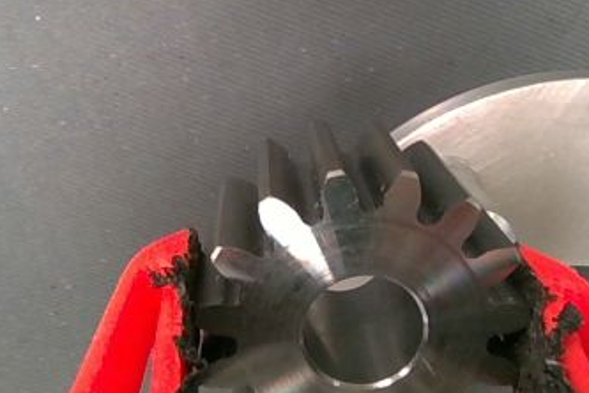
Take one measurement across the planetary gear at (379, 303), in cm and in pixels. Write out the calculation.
Real size ≈ 4.0 cm
Edge pixels: (201, 274), (521, 327)
Size in the image = √((521 - 201)² + (327 - 274)²) = 324 px
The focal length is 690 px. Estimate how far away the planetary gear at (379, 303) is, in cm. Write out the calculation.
Depth = focal length · real size / size in the image = 690 · 4.0 / 324 = 8.5 cm
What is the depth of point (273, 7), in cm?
14.1
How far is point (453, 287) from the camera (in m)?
0.082
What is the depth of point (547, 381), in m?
0.076
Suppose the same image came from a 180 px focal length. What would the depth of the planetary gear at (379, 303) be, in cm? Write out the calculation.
Depth = focal length · real size / size in the image = 180 · 4.0 / 324 = 2.2 cm
